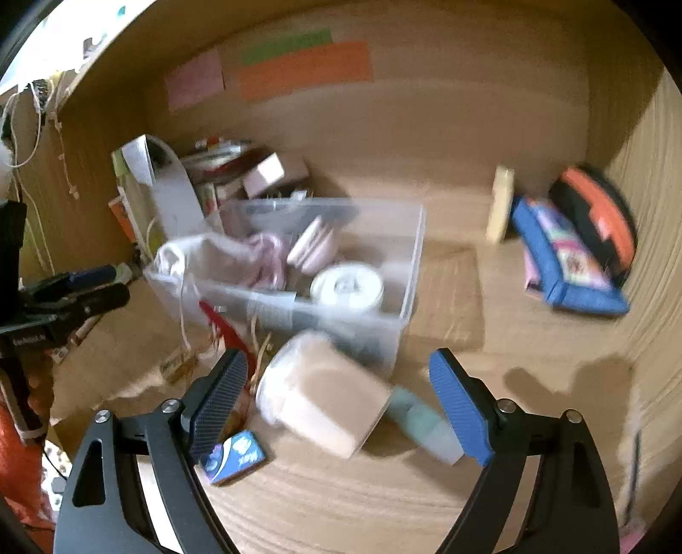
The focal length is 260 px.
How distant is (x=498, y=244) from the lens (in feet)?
1.011

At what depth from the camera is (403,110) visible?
28.5 centimetres

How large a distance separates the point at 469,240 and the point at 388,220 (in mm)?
133

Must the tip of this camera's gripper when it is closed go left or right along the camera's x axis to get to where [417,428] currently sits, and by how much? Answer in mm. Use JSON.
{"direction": "right", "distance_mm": 50}

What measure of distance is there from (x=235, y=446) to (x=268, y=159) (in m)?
0.327

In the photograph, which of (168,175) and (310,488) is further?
(168,175)

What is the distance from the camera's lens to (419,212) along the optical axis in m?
0.254

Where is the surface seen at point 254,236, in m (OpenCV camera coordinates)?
(-0.108, -0.063, 0.330)

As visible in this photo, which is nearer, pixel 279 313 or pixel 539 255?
pixel 279 313

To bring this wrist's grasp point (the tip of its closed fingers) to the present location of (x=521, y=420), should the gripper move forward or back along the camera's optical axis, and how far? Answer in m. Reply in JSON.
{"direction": "back", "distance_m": 0.072}

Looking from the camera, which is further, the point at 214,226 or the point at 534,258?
the point at 214,226

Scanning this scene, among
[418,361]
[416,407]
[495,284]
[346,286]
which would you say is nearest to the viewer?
[416,407]

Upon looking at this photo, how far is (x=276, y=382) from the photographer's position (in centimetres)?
13.6

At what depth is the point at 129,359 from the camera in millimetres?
230

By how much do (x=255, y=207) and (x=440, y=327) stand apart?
26.1 cm

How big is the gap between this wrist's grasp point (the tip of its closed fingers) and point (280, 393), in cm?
4.0

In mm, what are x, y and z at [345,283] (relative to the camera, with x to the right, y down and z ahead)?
(7, -1, 236)

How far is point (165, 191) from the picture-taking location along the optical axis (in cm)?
33.0

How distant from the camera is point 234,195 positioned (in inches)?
13.48

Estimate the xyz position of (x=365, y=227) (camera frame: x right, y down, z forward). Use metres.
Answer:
(0.032, -0.064, 0.290)

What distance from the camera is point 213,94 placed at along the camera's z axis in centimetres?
32.3

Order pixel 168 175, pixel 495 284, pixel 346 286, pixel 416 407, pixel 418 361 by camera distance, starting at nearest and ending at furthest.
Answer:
pixel 416 407, pixel 418 361, pixel 346 286, pixel 495 284, pixel 168 175

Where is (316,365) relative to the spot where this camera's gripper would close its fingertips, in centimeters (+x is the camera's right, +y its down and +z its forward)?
(-1.2, 0.8, 1.1)

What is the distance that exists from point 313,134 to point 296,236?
0.160 metres

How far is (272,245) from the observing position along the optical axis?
12.49 inches

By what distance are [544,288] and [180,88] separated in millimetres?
613

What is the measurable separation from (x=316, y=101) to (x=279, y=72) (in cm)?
7.7
